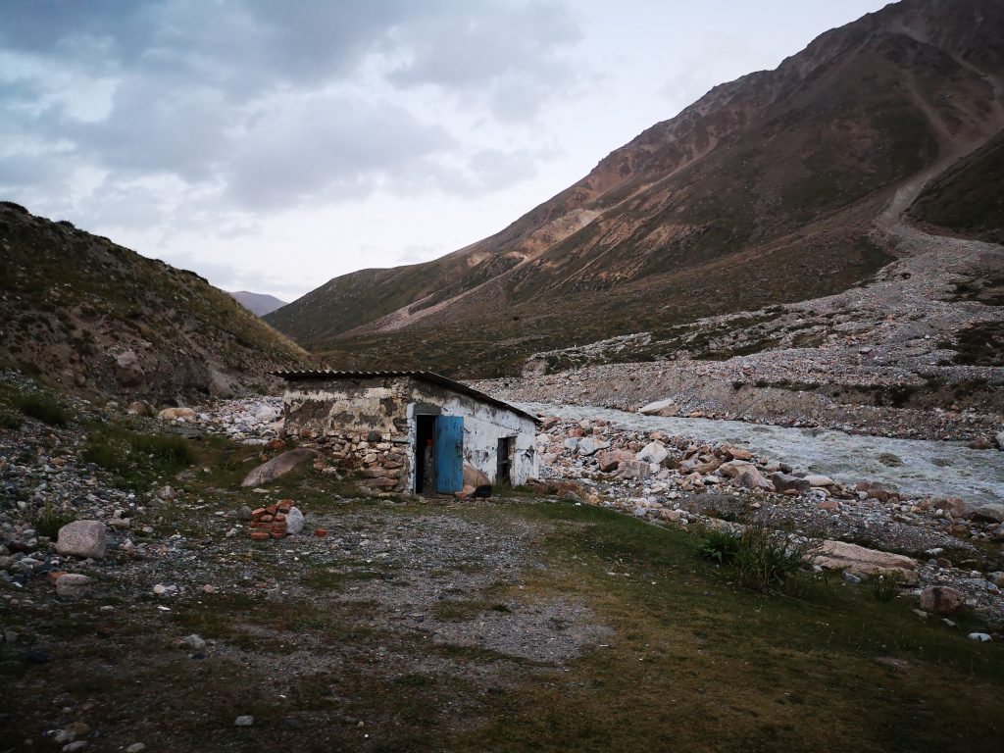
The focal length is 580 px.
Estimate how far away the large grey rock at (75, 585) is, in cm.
604.3
